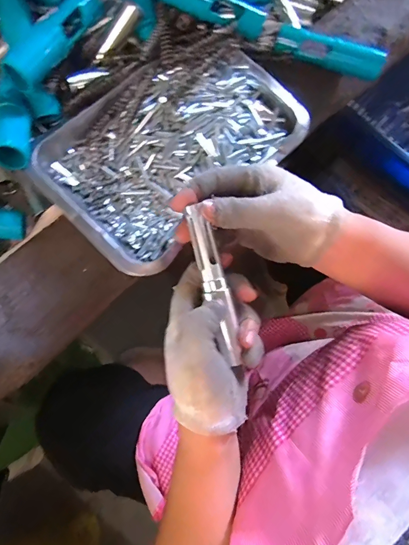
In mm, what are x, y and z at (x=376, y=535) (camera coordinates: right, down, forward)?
(92, 141, 179)

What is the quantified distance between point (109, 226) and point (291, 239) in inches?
7.16

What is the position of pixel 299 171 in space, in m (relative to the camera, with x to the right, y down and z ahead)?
(0.219, -0.234, 0.794)

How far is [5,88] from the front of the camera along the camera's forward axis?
32.9cm

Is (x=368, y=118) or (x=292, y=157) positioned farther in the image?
(x=292, y=157)

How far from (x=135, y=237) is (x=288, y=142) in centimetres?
18.6

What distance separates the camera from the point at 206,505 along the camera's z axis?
0.834ft

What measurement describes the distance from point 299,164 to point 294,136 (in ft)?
1.49

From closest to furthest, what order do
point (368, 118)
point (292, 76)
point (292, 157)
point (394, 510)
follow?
point (394, 510)
point (292, 76)
point (368, 118)
point (292, 157)

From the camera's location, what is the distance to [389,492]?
191 mm

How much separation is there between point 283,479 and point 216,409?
69 millimetres

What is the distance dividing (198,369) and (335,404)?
110mm

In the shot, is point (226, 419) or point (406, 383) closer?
point (406, 383)

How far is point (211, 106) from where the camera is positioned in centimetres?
35.3

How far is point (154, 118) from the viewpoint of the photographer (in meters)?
0.36

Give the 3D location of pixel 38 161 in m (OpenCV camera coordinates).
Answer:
(-0.160, -0.107, 0.337)

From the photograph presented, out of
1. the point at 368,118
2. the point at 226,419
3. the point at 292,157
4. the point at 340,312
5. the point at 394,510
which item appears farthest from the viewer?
the point at 292,157

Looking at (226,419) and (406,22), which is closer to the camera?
(226,419)

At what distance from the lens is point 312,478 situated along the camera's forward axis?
0.723 ft

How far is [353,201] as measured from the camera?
0.78m

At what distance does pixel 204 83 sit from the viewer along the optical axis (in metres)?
0.36

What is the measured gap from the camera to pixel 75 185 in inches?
13.90

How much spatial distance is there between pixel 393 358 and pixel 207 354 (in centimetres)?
12.6
